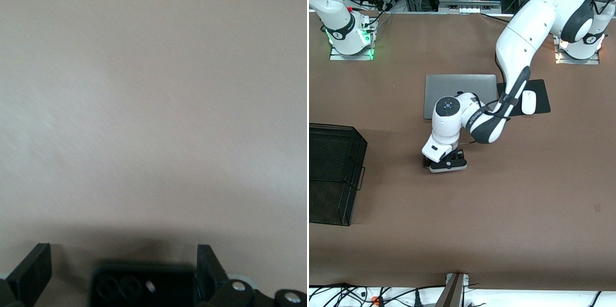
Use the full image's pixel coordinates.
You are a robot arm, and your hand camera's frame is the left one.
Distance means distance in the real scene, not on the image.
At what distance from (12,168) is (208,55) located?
0.509 ft

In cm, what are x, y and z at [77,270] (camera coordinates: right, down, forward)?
(-4.7, 7.2, 14.9)

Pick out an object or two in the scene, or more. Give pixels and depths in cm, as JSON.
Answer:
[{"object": "small black phone", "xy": [144, 290], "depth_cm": 14.6}]

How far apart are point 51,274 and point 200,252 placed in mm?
91

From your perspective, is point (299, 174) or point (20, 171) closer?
point (20, 171)

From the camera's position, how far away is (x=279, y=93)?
0.190 meters

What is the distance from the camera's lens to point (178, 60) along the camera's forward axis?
17.8cm

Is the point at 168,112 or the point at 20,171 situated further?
the point at 168,112

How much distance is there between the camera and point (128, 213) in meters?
0.159

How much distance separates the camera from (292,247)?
0.579ft

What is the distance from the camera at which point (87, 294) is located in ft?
0.487

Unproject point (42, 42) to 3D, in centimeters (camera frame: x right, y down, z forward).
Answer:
(-7.6, -7.6, 16.4)

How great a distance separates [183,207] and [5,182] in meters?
0.115

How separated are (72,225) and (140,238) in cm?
4.4

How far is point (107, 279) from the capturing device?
14.4 centimetres

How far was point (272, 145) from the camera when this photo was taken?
0.183 meters

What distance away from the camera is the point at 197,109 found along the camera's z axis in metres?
0.176
